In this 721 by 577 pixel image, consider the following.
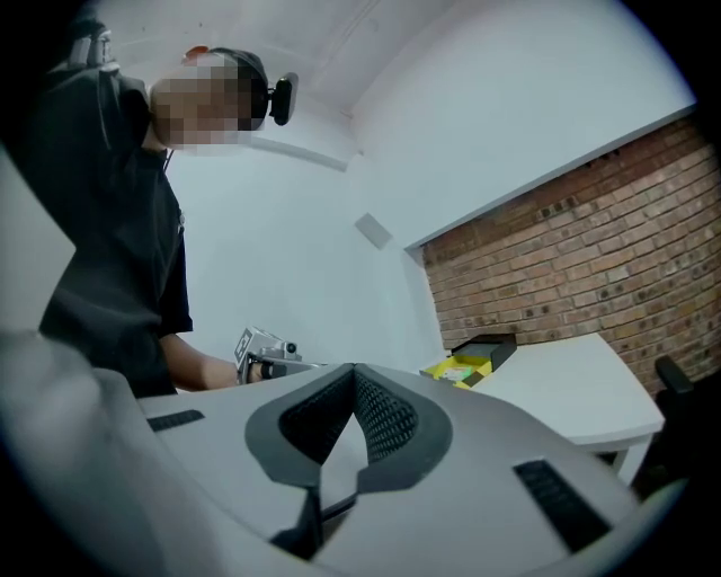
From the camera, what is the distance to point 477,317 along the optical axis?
2.749 feet

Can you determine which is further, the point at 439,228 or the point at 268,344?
the point at 439,228

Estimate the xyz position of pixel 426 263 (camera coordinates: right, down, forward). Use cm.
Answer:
(45.8, -15.5, 111.0)

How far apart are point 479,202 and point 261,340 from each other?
0.99 meters

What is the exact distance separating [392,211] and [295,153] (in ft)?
2.77

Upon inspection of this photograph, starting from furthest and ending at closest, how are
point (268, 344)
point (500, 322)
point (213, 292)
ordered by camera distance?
point (500, 322), point (213, 292), point (268, 344)

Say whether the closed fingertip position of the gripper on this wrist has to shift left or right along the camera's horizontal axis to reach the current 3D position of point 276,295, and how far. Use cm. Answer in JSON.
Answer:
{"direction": "left", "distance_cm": 37.4}

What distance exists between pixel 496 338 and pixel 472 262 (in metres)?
0.43

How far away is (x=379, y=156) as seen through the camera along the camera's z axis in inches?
47.47

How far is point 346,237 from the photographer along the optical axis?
3.460 feet

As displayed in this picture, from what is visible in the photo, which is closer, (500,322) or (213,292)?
(213,292)

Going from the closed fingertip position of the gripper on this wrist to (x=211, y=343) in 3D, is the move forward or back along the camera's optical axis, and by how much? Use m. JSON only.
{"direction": "forward", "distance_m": 0.429}

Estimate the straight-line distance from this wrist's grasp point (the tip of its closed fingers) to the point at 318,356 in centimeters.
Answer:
74.1

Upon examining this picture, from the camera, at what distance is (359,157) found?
1251mm

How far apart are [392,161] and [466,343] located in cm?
130.4

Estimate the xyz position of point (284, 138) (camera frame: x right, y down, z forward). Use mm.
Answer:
(-549, -1084, 951)

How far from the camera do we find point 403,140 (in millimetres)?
999

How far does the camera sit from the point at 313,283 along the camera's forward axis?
854 mm

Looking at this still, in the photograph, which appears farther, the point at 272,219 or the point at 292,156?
the point at 292,156

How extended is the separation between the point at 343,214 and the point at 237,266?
2.398 feet

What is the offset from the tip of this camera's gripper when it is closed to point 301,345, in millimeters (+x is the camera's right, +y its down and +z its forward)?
(-260, 223, 631)

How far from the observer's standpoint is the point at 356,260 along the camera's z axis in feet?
3.43

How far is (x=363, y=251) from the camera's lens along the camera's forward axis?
3.597 ft

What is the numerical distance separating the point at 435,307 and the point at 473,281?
0.30 metres

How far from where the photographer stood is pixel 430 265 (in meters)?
1.09

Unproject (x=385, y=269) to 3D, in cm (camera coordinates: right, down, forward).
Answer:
(17.5, -10.5, 110.9)

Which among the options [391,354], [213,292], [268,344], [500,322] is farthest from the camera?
[391,354]
